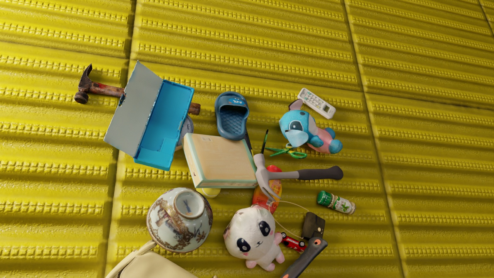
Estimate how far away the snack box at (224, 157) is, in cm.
92.0
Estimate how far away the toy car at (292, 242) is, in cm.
92.8
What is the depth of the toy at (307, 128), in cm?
106.8
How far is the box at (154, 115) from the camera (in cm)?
89.1
